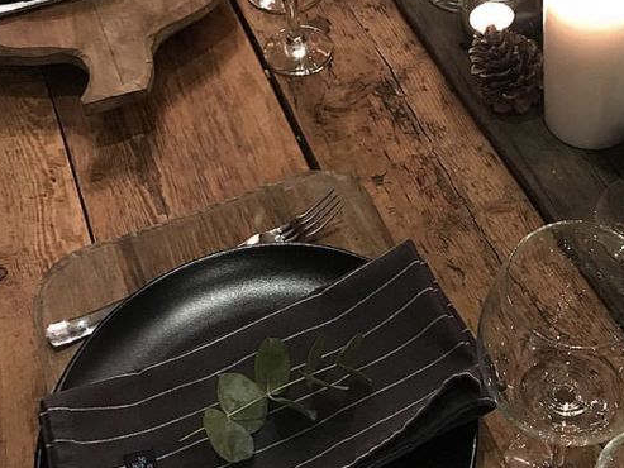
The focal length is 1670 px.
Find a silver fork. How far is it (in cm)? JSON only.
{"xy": [270, 237], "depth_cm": 105.5}
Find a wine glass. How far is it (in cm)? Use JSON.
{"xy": [570, 352], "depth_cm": 93.2}
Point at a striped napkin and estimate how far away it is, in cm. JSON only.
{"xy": [295, 454], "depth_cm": 91.8}
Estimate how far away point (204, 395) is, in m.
0.946
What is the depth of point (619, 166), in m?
1.121
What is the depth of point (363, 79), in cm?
122.3
